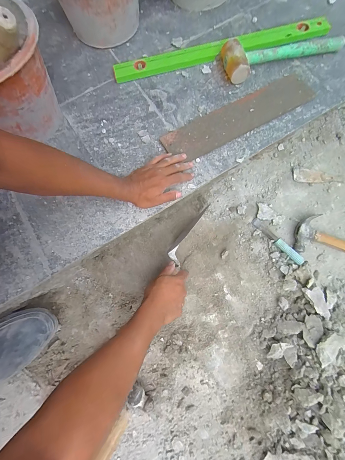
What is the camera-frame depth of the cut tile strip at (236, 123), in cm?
54.2
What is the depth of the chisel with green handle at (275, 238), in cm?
56.3
